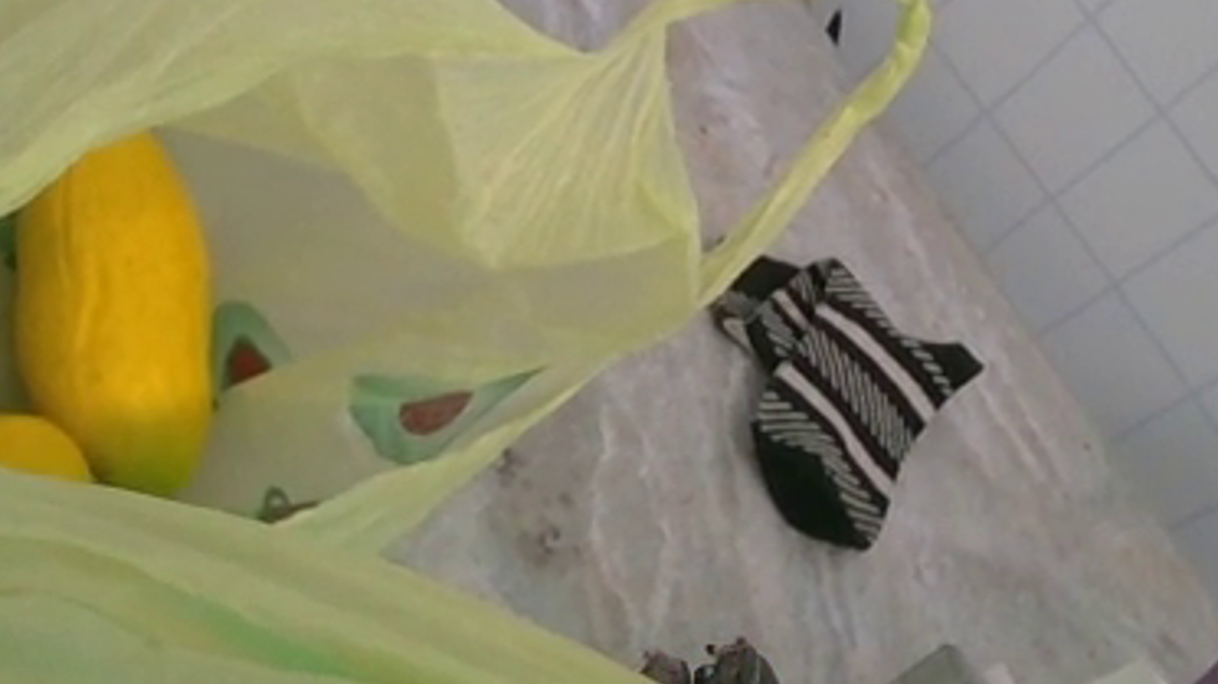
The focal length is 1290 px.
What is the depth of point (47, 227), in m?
0.363
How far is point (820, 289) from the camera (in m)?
0.611
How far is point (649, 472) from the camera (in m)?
0.509
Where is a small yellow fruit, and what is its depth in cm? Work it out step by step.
Position in the image: (116, 309)
Opposite edges: (18, 314), (211, 314)
Size in the image = 211 − 18 = 193 px
Real size ≈ 5.1 cm
Distance = focal length × real size ÷ size in the image = 1290 × 5.1 ÷ 193 = 34.1 cm
